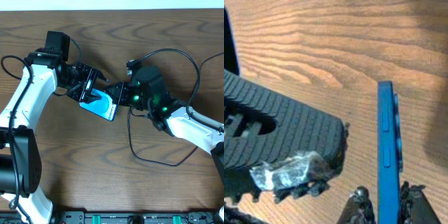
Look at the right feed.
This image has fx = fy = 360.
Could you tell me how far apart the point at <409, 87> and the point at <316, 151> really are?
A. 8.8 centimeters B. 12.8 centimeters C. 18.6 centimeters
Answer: C
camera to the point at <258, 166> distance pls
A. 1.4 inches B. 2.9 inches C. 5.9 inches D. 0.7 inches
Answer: B
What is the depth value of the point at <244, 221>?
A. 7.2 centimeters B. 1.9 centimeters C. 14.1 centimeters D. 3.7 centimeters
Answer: C
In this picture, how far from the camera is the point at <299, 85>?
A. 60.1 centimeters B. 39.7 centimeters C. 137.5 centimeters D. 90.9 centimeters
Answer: B
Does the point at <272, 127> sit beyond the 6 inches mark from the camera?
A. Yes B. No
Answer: B
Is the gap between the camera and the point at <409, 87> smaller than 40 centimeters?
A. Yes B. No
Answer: A
